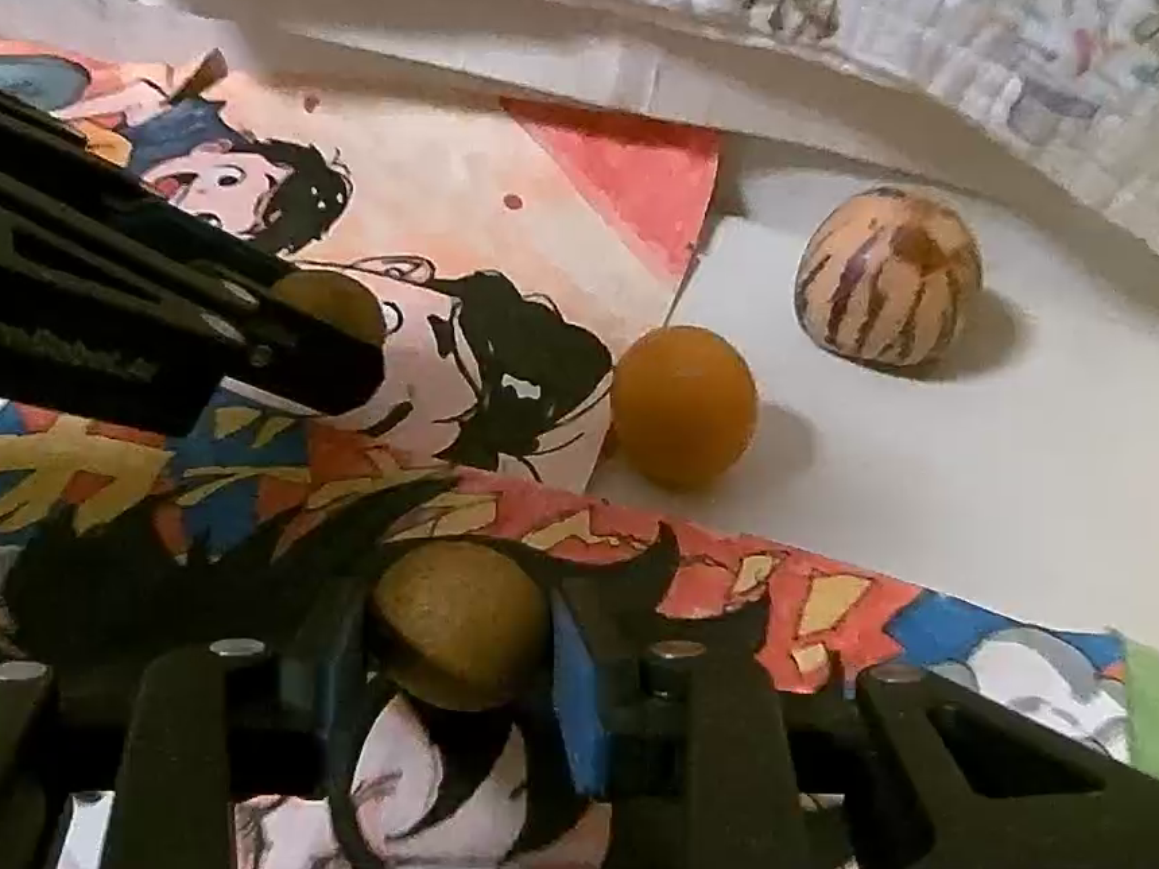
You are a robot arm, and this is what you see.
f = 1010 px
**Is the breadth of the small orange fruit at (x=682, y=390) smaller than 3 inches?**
yes

